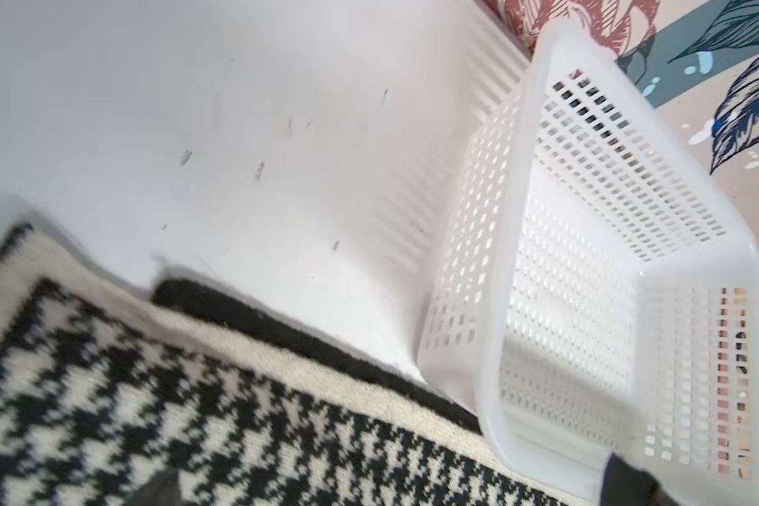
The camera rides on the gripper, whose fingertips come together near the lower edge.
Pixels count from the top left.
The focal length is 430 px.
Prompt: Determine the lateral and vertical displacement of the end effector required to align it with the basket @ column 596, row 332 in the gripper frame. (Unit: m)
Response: 0.198 to the right and 0.176 down

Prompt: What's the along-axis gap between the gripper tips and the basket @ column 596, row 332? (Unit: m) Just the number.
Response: 0.277

